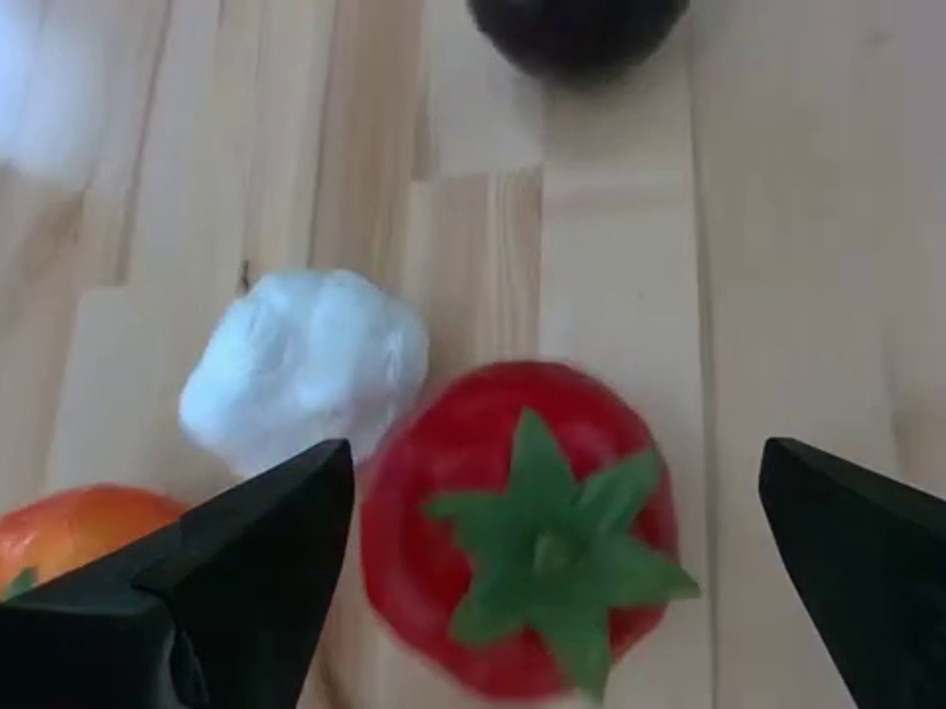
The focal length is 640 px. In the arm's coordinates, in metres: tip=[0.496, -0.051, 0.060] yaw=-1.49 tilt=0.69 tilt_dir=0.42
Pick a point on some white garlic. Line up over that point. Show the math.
White garlic: pixel (300, 371)
Going straight down, the gripper lands at: (557, 472)
Gap right in the picture ≈ -0.063 m
Gap up in the picture ≈ 0.027 m
Picture right, in the arm's axes = (cos(yaw), sin(yaw)) = (cos(-1.49), sin(-1.49)) = (0.081, -0.997)
Picture up, in the arm's axes = (-sin(yaw), cos(yaw)) = (0.997, 0.081)
Move = gap right × picture right + gap up × picture up = -0.063 × (0.081, -0.997) + 0.027 × (0.997, 0.081) = (0.022, 0.065) m
Target = tip + move = (0.496, -0.051) + (0.022, 0.065) = (0.518, 0.014) m
Distance to move = √(0.022² + 0.065²) = 0.069 m
Lined up before the move (within 0.02 m)? 0.069 ≥ 0.02, so no
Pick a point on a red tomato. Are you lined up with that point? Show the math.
Red tomato: pixel (523, 530)
Going straight down, the gripper lands at: (557, 472)
Gap right in the picture ≈ -0.007 m
Gap up in the picture ≈ -0.009 m
Picture right, in the arm's axes = (cos(yaw), sin(yaw)) = (cos(-1.49), sin(-1.49)) = (0.081, -0.997)
Picture up, in the arm's axes = (-sin(yaw), cos(yaw)) = (0.997, 0.081)
Move = gap right × picture right + gap up × picture up = -0.007 × (0.081, -0.997) + (-0.009) × (0.997, 0.081) = (-0.010, 0.006) m
Target = tip + move = (0.496, -0.051) + (-0.010, 0.006) = (0.486, -0.045) m
Distance to move = √((-0.010)² + 0.006²) = 0.012 m
Lined up (within 0.02 m)? 0.012 < 0.02, so yes
